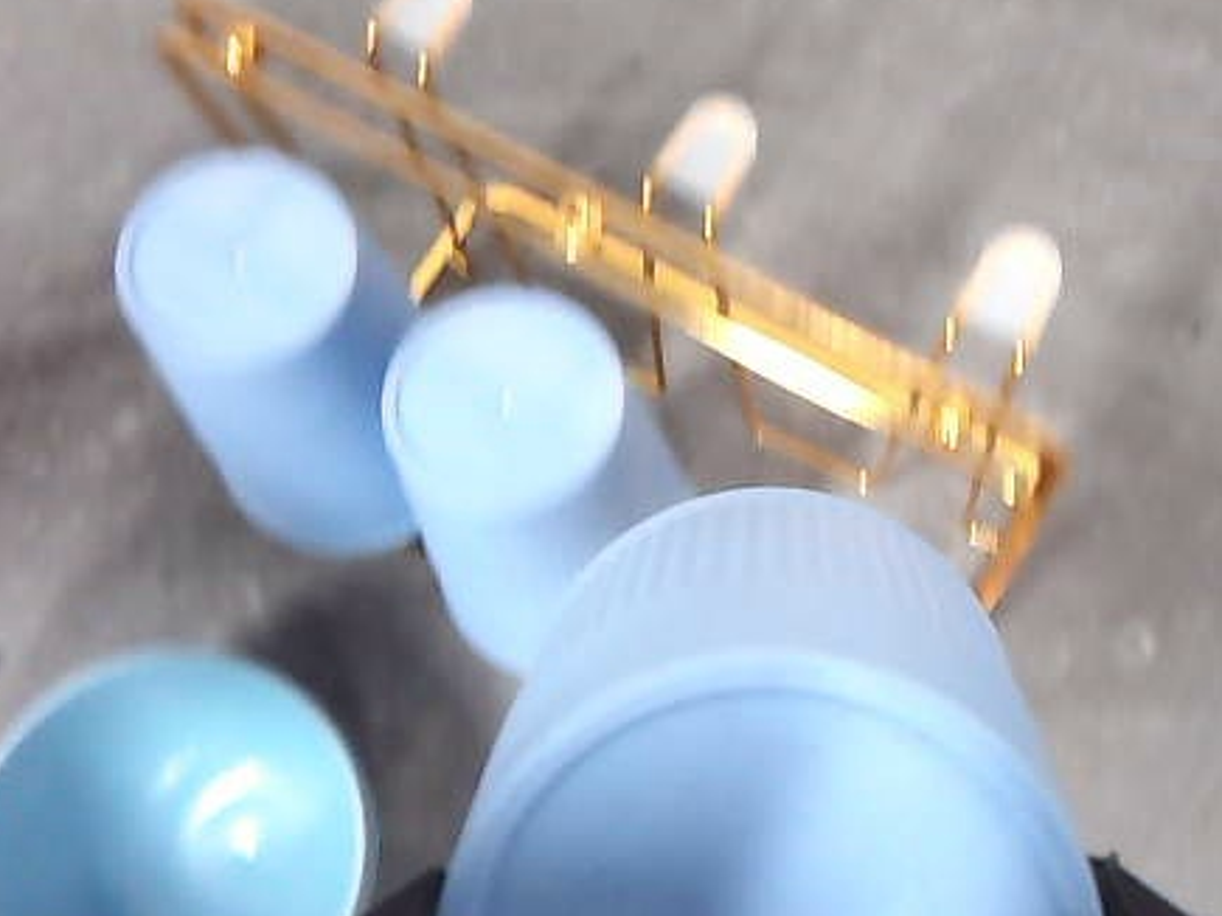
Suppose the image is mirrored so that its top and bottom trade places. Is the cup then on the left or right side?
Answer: left
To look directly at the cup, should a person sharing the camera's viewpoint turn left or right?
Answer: left
